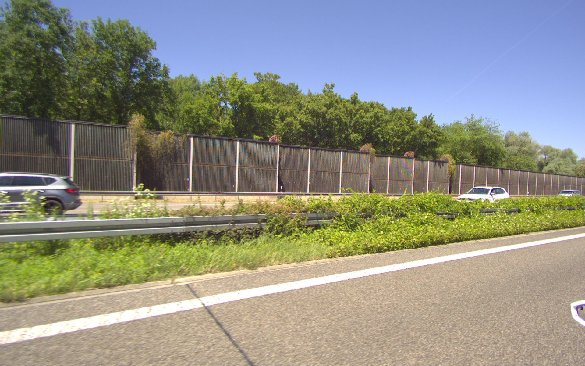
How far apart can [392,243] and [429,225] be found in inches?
94.9

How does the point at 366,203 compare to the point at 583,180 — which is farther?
the point at 583,180

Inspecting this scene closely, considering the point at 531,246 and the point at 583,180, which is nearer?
the point at 531,246

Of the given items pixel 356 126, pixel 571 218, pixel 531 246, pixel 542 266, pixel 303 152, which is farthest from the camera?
pixel 356 126

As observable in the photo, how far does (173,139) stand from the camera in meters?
25.3

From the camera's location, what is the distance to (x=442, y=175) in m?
43.9

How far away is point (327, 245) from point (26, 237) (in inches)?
216

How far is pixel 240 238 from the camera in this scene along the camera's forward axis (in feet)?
22.8

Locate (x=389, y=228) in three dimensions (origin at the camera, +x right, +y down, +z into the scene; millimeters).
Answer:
(2470, 1093, 7840)

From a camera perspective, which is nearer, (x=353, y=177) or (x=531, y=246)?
(x=531, y=246)

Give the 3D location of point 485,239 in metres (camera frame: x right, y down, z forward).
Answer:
(5.59, 1.53, 8.78)

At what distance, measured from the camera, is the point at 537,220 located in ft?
39.2

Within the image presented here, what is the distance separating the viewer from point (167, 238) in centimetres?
627

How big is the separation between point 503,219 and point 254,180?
20.6 metres

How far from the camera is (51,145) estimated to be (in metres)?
20.7

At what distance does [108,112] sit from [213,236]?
26.6 metres

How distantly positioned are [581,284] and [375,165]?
3370 cm

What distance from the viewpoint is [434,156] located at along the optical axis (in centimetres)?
5329

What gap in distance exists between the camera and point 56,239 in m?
5.34

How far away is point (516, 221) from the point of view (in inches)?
435

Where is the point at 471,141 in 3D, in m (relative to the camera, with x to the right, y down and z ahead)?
(30.88, -7.42, 52.39)

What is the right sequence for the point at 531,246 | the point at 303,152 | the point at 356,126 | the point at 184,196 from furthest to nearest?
the point at 356,126, the point at 303,152, the point at 184,196, the point at 531,246

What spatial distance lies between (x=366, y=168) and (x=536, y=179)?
167 feet
